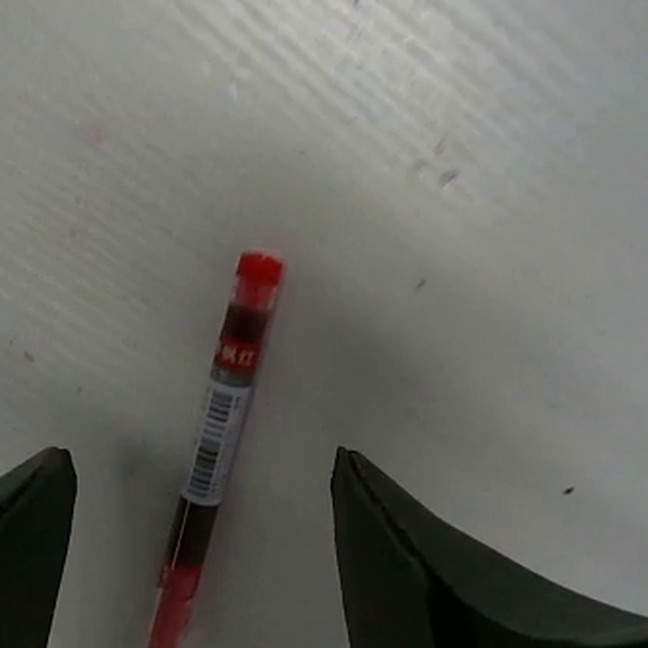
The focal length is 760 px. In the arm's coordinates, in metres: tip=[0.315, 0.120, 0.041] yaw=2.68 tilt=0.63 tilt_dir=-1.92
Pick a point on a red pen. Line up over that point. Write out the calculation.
Red pen: at (258, 279)
Spot straight below the gripper: (215, 429)
Error right in the image ~ 0.009 m
Error up in the image ~ 0.034 m
Image right, in the arm's axes = (cos(yaw), sin(yaw)) = (cos(2.68), sin(2.68)) = (-0.895, 0.445)
Image up, in the arm's axes = (-sin(yaw), cos(yaw)) = (-0.445, -0.895)
Move = error right * image right + error up * image up = 0.009 * (-0.895, 0.445) + 0.034 * (-0.445, -0.895) = (-0.023, -0.026) m
Target = tip + move = (0.315, 0.120) + (-0.023, -0.026) = (0.292, 0.094) m
Length of the move = sqrt((-0.023)**2 + (-0.026)**2) = 0.035 m
Lined up to begin with (within 0.02 m)? 0.035 >= 0.02, so no
